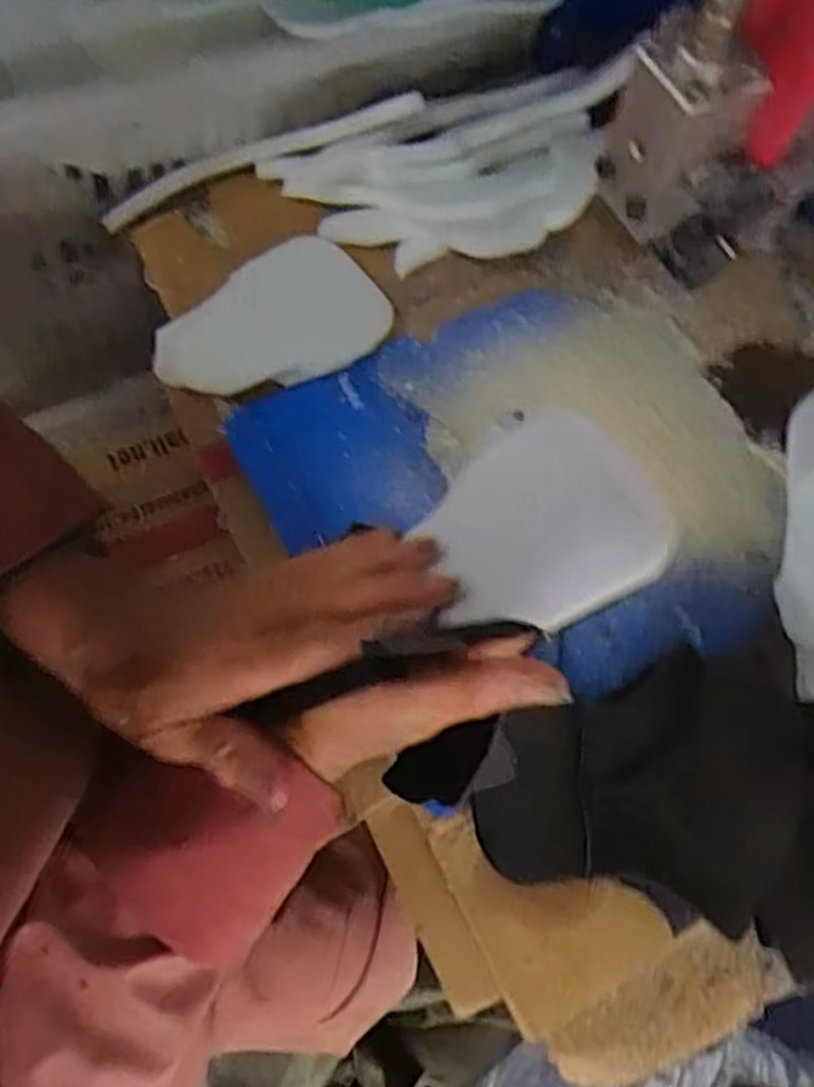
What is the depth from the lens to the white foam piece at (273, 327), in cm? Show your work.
Opposite edges: (163, 384), (363, 270)
Real span across the view ≈ 16.5 cm
Span in the image = √((363 - 163)² + (384 - 270)²) = 230 px
Focal length ≈ 850 px
Distance from the camera = focal length × real span / span in the image = 850 × 16.5 / 230 = 61.0 cm
